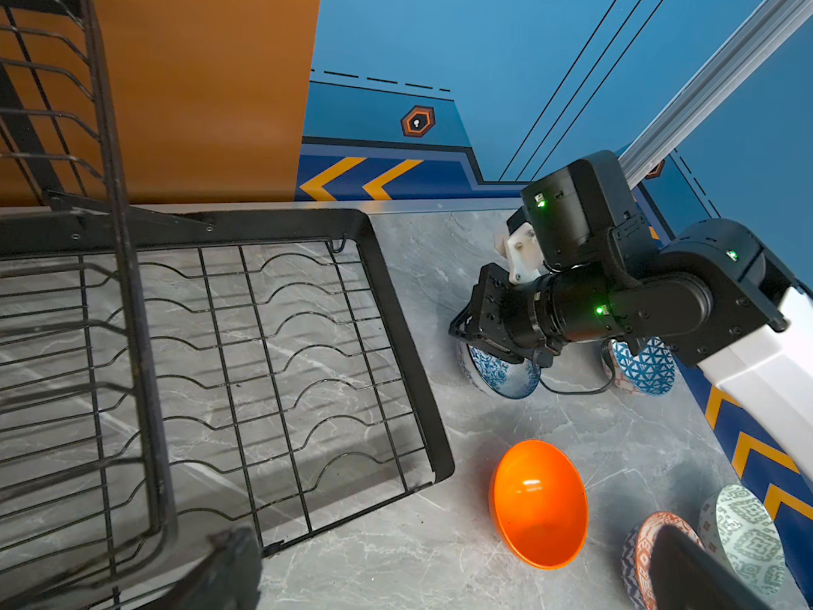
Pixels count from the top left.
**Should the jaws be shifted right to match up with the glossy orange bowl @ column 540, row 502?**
yes

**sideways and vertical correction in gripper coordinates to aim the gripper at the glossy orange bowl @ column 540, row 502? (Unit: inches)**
right 3.6 in; down 10.8 in

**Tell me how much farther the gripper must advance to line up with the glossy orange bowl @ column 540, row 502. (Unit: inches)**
9.7 in

